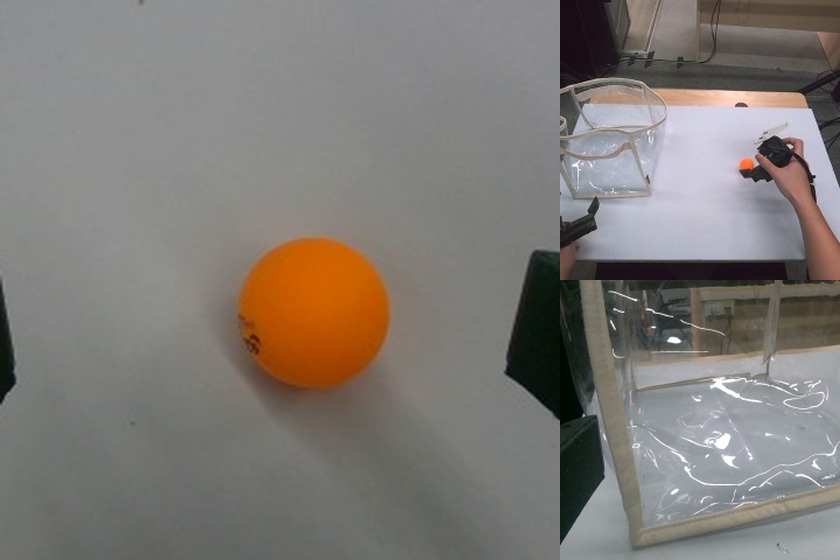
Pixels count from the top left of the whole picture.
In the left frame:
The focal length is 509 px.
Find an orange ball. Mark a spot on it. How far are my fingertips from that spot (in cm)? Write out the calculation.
Where the fingertips would meet: at (263, 309), depth ≈ 11.2 cm
Orange ball: at (316, 314), depth ≈ 12.3 cm
Ahead = object depth − fingertip depth = 12.3 − 11.2 = 1.1 cm
Right of the fingertips ≈ 1.4 cm
Down from the fingertips ≈ 0.2 cm
Total distance = √(ahead² + right² + down²) = √(1.1² + 1.4² + 0.2²) = 1.8 cm
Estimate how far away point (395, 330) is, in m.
0.156
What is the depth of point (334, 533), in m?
0.142
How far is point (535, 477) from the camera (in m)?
0.142
